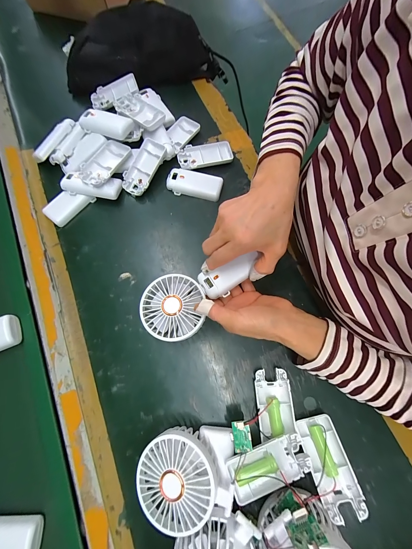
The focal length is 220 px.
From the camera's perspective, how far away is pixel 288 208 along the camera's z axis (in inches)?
9.56

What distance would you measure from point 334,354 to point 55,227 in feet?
1.446

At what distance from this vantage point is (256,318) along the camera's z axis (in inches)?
9.65

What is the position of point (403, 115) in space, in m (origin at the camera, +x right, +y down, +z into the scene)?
(0.157, -0.127, 0.179)

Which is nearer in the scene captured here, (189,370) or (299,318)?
(299,318)

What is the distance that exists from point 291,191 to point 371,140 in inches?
2.99

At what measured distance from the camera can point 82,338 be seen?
12.61 inches

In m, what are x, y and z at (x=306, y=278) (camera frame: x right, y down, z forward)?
(0.154, 0.007, 0.344)

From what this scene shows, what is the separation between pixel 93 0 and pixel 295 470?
3.148ft

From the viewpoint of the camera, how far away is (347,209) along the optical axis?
22.8cm

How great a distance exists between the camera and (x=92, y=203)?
38.9 cm

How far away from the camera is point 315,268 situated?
0.277 metres

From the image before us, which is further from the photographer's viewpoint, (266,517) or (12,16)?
(12,16)

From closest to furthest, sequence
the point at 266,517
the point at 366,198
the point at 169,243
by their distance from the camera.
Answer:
the point at 366,198
the point at 266,517
the point at 169,243

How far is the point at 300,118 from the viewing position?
0.893 feet

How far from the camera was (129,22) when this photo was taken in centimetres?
40.7

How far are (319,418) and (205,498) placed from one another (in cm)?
16.0

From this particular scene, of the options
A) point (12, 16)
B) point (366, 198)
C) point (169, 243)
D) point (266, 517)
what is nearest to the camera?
point (366, 198)

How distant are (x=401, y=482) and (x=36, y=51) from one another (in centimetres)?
102.2

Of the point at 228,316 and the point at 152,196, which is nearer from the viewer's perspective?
the point at 228,316

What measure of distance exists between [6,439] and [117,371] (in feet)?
0.716

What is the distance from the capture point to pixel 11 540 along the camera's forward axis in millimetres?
249

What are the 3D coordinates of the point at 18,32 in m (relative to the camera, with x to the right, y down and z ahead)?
(-0.451, -0.584, 0.542)
